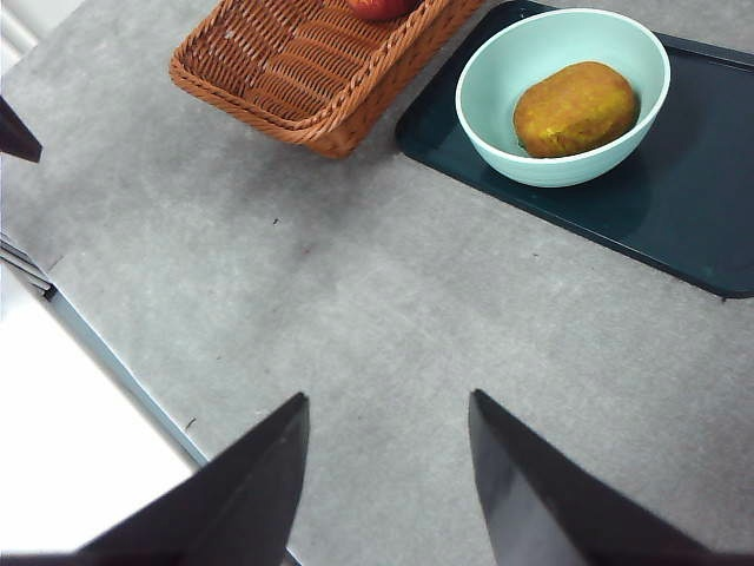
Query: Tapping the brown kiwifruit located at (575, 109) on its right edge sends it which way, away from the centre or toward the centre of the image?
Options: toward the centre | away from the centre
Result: toward the centre
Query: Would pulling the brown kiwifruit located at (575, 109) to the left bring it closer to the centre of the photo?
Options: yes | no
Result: yes
